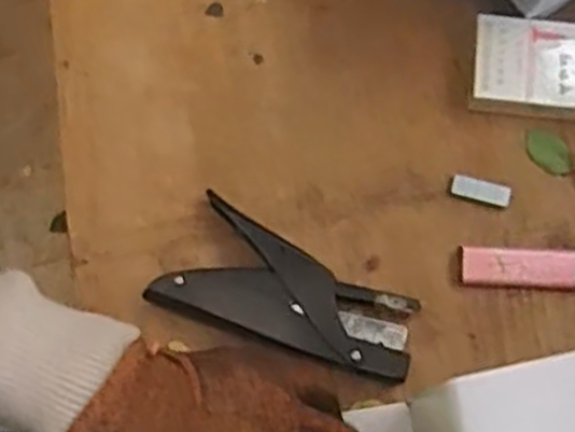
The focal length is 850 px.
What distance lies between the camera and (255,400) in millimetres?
391

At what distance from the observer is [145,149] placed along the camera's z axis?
52.9 cm

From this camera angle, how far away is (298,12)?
55.2 centimetres

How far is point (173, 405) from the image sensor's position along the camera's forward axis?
0.376m

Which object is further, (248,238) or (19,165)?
(19,165)

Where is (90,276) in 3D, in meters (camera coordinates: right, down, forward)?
(-0.118, 0.036, 0.511)

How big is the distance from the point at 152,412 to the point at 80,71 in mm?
262

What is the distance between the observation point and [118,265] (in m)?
0.512

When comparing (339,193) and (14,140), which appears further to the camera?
(14,140)

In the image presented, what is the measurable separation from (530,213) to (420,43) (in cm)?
12.8

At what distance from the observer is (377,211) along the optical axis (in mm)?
519

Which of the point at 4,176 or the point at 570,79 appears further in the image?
the point at 4,176

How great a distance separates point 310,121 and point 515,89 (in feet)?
0.412

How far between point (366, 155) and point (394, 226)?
0.155 ft

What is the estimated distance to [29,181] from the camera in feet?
4.564

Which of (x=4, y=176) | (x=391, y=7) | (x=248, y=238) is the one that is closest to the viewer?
(x=248, y=238)

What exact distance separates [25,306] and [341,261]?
0.674 ft

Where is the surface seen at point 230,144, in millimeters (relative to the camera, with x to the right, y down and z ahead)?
(-35, -44, 530)

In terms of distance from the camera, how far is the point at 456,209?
518 millimetres

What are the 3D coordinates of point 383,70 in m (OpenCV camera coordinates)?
(0.061, -0.092, 0.538)

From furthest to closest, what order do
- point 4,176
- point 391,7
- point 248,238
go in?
point 4,176, point 391,7, point 248,238

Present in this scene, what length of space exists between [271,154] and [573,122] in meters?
0.188

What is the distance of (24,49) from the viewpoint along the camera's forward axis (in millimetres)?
1473
